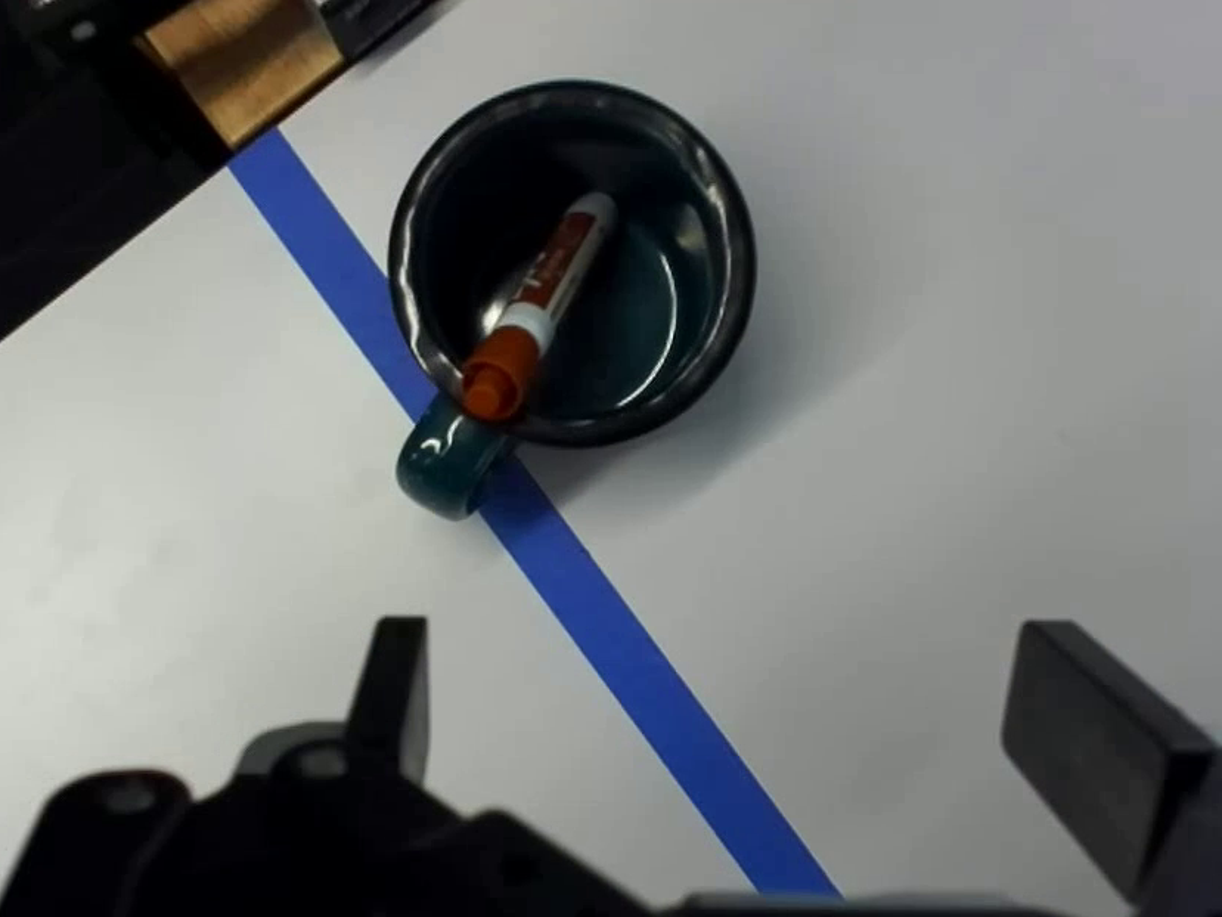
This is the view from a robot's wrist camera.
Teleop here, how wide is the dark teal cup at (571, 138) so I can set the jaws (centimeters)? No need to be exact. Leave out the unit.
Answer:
10
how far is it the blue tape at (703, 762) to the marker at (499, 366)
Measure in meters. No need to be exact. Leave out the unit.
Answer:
0.18
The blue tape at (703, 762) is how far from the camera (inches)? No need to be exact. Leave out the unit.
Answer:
16
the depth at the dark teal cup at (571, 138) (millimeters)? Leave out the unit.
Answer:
323
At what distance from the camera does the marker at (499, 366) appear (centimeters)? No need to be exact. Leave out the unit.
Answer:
29
